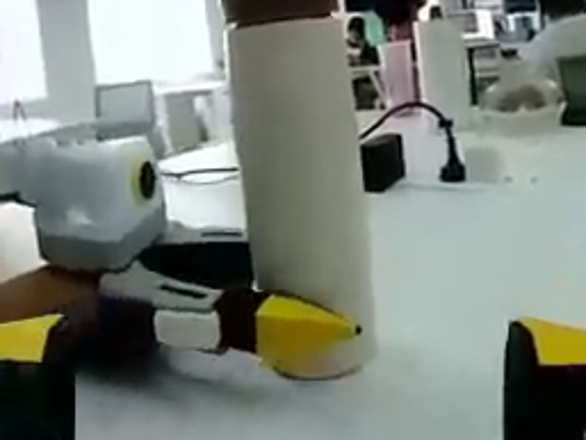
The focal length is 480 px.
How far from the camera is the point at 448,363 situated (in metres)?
0.255

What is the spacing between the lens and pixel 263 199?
0.744ft

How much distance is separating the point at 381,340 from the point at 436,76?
0.686 meters

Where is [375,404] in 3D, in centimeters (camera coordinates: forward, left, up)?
(23.5, -4.2, -9.8)

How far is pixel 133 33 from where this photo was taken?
464.5 centimetres

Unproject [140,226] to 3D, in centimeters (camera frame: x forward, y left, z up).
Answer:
(27.2, 8.8, -0.6)

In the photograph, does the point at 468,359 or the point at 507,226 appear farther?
the point at 507,226

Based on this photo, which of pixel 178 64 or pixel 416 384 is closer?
pixel 416 384

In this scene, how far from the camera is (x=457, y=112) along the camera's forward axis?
0.856 m

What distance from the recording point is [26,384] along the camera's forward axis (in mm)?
80

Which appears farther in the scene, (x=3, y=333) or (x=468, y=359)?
(x=468, y=359)

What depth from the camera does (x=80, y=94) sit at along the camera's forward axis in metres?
4.321

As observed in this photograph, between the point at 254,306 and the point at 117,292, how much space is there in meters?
0.075

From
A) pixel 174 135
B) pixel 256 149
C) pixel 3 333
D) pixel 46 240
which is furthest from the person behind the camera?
pixel 174 135

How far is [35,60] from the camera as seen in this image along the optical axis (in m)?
3.932

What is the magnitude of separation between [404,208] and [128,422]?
372 millimetres

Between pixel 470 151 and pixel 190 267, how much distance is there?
0.480 metres

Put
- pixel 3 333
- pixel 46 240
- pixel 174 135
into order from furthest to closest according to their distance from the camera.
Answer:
pixel 174 135 > pixel 46 240 > pixel 3 333

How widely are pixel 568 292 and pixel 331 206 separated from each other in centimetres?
19.4

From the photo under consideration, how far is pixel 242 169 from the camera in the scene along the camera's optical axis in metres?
0.230

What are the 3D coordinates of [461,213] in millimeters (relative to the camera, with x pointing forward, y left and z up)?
(474, -172, 2)

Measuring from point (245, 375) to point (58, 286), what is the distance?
0.397ft

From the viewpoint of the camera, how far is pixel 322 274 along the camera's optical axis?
0.235m
